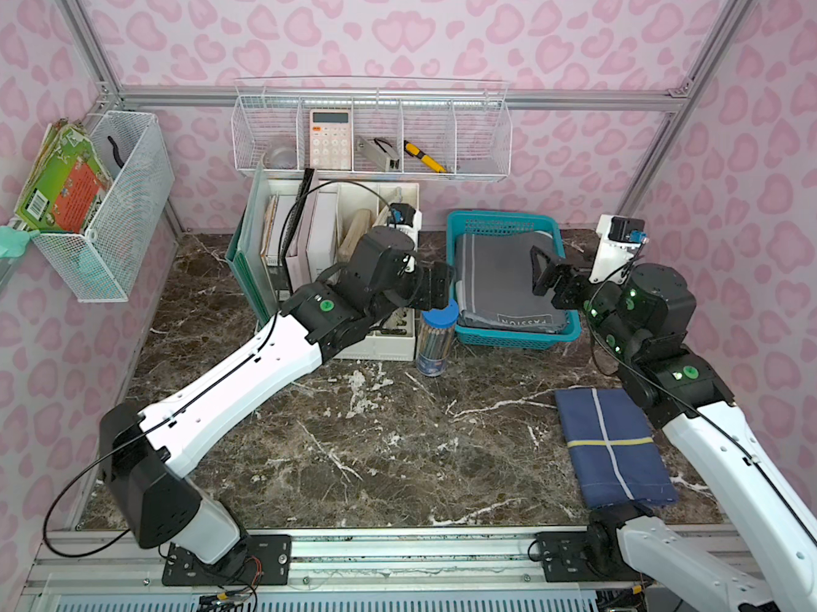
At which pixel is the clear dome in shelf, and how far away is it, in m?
(284, 158), 0.999 m
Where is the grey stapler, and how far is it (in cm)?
(377, 149), 101.1 cm
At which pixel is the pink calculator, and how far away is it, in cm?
(330, 129), 96.4 cm
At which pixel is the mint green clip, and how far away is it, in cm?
(1, 244), 63.3 cm
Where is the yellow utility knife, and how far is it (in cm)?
(426, 158), 99.8 cm
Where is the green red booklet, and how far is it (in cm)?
(69, 175), 74.6 cm
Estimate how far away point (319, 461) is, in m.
0.855
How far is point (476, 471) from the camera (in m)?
0.838
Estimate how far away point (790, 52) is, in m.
0.763
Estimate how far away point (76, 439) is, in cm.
86.3
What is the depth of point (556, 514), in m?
0.792
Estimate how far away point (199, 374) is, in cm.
96.9
